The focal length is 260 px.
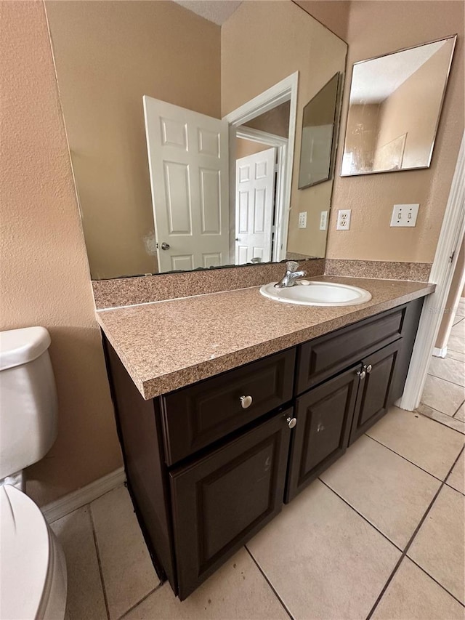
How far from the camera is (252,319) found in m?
0.79

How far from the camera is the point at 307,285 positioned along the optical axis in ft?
4.15

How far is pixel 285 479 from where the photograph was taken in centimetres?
92

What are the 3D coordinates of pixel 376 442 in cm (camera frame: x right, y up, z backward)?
(78, -72, -139)

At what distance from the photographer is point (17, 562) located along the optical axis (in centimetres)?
52

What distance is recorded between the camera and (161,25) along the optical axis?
2.98 ft

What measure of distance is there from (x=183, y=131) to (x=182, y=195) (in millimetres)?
243

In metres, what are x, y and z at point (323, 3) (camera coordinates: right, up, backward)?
(0.44, 1.48, -1.23)

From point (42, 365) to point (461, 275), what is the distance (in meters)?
2.86

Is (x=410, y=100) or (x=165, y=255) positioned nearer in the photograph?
(x=165, y=255)

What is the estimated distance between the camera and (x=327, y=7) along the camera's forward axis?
1245 millimetres

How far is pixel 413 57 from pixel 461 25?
170 millimetres

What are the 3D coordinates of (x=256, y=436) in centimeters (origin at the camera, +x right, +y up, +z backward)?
(7, -35, -71)

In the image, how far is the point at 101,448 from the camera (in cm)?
106

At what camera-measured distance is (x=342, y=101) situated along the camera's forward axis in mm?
1388

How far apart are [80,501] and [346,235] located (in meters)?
1.86

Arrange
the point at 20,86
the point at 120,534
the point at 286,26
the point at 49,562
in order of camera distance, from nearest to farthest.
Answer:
1. the point at 49,562
2. the point at 20,86
3. the point at 120,534
4. the point at 286,26

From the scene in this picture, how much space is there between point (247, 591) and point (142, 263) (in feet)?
3.79

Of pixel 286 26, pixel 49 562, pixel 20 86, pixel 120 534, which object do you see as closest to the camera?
pixel 49 562

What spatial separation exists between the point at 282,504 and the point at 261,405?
54 centimetres

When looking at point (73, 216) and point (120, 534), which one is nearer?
point (73, 216)

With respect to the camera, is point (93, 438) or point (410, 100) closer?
point (93, 438)

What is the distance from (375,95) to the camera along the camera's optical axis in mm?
1308
